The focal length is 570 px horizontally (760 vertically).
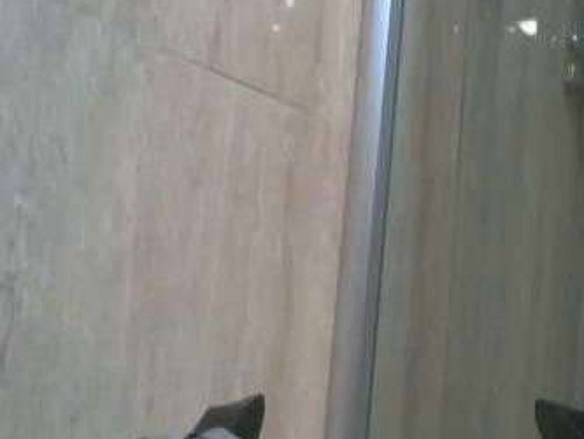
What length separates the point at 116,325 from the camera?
19.27 inches

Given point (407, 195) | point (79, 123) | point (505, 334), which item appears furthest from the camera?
point (407, 195)

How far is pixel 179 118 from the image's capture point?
1.707ft

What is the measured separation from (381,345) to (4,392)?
368 millimetres

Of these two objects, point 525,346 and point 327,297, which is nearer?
point 525,346

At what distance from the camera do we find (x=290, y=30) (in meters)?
0.605

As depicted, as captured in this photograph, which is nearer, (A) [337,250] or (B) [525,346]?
(B) [525,346]

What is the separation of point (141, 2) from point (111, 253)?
157mm

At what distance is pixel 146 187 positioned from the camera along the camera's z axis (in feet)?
1.649

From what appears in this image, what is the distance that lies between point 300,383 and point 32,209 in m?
0.308

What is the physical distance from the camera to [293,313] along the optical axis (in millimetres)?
623

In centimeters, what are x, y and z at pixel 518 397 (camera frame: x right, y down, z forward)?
(22.2, 13.1, 53.1)

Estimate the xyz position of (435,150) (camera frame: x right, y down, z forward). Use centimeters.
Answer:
(16.2, -5.9, 62.4)

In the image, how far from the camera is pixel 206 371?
549 mm

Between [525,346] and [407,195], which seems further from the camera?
[407,195]

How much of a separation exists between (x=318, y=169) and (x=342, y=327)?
0.453 feet

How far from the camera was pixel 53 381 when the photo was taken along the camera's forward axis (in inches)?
18.01

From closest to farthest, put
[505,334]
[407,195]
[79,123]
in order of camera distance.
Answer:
[79,123] < [505,334] < [407,195]

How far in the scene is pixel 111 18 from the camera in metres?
0.477

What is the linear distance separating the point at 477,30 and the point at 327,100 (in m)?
0.178

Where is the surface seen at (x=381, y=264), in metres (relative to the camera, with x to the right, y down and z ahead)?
(0.105, 0.038, 0.651)

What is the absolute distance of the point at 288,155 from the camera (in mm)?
609

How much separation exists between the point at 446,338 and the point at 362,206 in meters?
0.150
